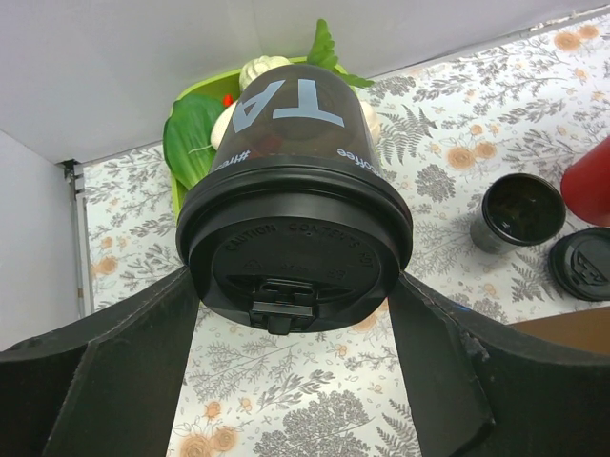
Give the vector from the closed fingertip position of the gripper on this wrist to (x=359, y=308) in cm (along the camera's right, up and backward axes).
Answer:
(2.7, -1.3, -0.2)

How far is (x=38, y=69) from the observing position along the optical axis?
1.580 ft

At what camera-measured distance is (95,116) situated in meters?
0.579

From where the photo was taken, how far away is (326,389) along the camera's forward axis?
48.9cm

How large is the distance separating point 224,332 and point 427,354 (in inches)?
18.04

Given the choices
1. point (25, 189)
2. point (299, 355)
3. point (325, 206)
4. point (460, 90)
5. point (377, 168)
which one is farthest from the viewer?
point (460, 90)

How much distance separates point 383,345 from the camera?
1.638 ft

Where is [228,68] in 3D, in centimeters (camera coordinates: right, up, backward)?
(-10.6, 25.0, -56.8)

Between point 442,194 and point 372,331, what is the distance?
0.754 ft

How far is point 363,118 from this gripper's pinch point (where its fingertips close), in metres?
0.078

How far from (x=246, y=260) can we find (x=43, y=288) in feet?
1.763

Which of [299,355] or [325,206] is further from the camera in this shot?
[299,355]

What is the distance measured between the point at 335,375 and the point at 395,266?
40.6 centimetres

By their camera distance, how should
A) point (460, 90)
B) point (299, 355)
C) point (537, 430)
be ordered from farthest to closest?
1. point (460, 90)
2. point (299, 355)
3. point (537, 430)

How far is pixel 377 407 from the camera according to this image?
476 mm

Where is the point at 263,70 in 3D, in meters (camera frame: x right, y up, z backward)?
(-0.046, 0.220, -0.509)

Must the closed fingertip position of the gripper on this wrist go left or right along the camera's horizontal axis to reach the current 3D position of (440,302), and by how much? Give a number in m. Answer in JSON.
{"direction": "right", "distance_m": 0.042}

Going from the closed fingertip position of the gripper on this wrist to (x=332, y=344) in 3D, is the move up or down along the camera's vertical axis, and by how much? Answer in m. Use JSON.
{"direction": "down", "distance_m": 0.134}

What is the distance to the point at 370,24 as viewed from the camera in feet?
1.829

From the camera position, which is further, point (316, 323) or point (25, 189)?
point (25, 189)

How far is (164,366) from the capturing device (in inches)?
4.28

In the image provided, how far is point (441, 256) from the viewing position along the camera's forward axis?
20.83 inches

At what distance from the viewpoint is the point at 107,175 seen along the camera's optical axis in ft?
2.077

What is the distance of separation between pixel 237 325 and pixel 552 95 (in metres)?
0.608

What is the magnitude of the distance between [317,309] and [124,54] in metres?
0.499

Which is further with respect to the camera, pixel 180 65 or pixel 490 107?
pixel 490 107

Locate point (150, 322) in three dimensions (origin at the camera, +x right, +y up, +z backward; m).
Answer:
(-0.039, -0.024, -0.098)
